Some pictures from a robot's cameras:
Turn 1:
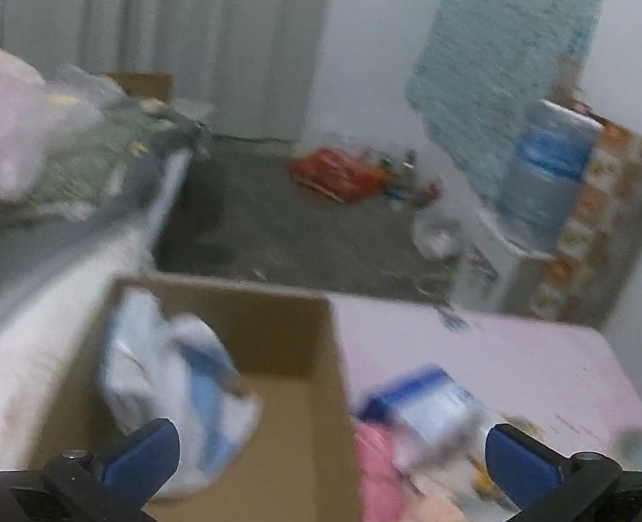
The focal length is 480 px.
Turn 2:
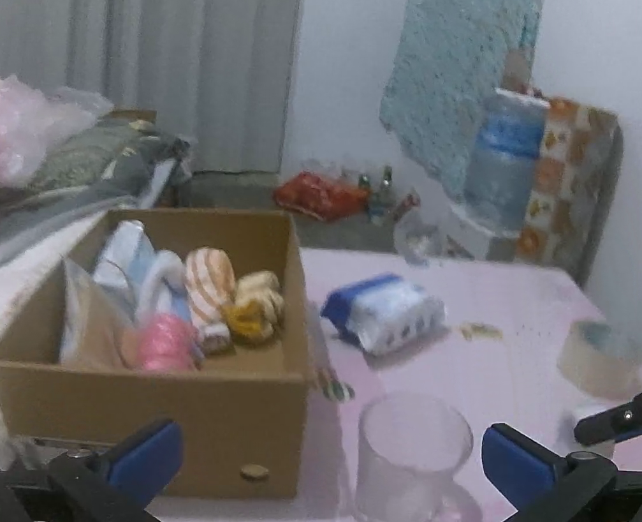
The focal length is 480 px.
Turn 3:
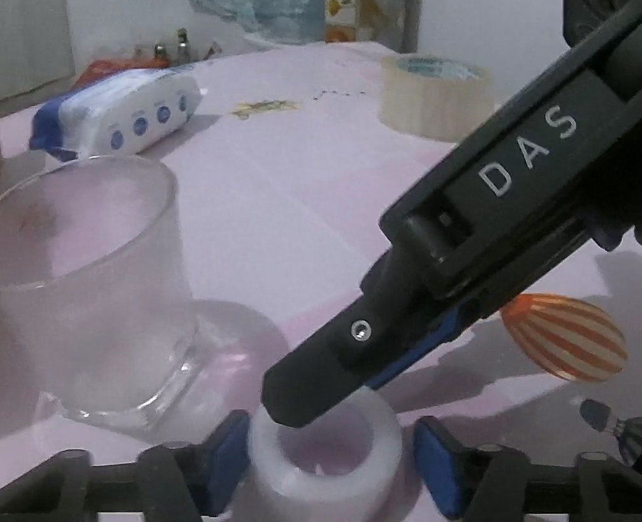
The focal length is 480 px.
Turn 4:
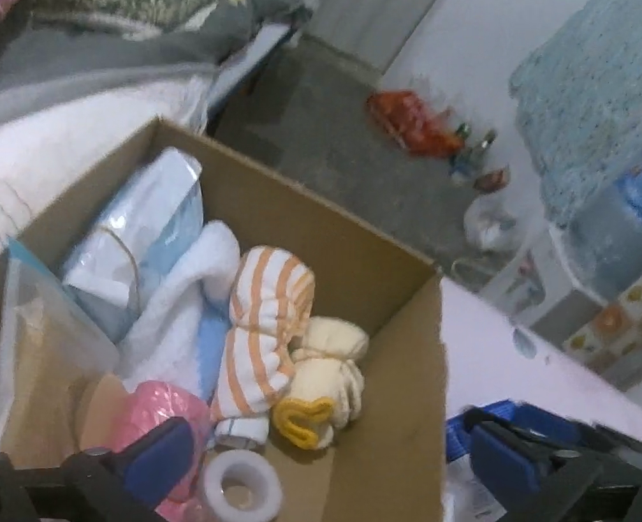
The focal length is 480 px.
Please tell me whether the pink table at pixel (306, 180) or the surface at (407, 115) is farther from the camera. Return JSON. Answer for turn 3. {"answer": "surface at (407, 115)"}
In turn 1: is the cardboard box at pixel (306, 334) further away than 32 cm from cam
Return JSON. {"answer": true}
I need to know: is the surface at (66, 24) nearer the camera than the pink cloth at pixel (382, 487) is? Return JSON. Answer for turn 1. {"answer": false}
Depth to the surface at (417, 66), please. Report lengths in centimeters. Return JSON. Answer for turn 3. {"answer_cm": 40}
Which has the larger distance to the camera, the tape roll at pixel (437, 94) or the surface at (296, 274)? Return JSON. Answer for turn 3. {"answer": "tape roll at pixel (437, 94)"}
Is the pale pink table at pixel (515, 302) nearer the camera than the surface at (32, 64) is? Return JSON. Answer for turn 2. {"answer": true}
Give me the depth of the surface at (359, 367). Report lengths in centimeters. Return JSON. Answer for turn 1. {"answer_cm": 53}
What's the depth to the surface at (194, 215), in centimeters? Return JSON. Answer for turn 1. {"answer_cm": 183}
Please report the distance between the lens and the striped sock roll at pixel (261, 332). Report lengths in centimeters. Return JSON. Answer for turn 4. {"answer_cm": 28}
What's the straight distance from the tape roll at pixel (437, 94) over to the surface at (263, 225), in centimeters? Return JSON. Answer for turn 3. {"answer_cm": 18}
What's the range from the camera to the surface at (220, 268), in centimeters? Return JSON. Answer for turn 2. {"answer_cm": 50}
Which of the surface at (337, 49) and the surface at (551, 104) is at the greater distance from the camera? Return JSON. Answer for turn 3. {"answer": "surface at (337, 49)"}
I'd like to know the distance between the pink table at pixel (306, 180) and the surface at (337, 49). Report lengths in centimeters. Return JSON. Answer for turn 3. {"answer_cm": 39}
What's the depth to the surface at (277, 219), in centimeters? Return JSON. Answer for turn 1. {"answer_cm": 190}
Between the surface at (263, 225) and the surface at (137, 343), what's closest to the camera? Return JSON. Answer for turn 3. {"answer": "surface at (137, 343)"}
